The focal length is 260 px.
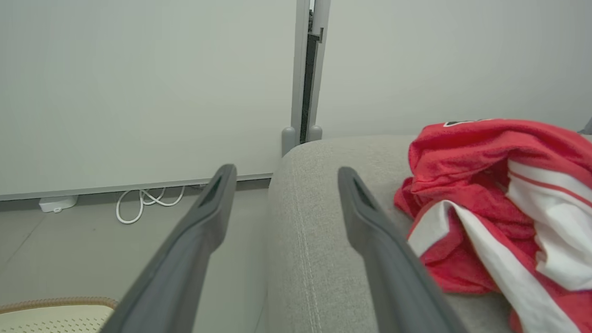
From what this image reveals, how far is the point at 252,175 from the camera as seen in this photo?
0.818 m

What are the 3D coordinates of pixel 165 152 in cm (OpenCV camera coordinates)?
(-36.5, -4.1, 70.4)

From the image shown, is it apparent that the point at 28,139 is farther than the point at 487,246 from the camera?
Yes

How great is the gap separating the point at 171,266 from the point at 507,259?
0.211 m

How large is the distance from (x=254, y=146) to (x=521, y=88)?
0.853 m

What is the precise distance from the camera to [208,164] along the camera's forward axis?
75.8 cm

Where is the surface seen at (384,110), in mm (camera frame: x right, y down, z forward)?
(261, -166, 766)

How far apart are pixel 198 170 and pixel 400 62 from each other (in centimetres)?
64.5

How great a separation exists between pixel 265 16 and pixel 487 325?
0.627 metres

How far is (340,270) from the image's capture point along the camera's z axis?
26.2 cm

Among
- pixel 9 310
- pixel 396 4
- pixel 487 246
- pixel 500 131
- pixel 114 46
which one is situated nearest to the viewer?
pixel 487 246

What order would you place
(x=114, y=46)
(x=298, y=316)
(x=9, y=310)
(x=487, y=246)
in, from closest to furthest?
(x=487, y=246), (x=298, y=316), (x=9, y=310), (x=114, y=46)

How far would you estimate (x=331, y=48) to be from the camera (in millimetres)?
631

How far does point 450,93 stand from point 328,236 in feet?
2.284

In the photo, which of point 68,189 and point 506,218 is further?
point 68,189

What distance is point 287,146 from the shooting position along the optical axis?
774 mm

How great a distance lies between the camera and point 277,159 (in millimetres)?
803

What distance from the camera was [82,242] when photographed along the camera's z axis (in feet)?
2.181

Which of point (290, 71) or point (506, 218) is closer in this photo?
point (506, 218)

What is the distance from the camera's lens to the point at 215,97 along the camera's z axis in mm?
645

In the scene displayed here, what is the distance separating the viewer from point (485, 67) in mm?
729

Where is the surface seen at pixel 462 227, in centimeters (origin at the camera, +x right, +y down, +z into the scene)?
(13.6, 5.0, 21.1)

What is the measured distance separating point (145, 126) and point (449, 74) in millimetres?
844
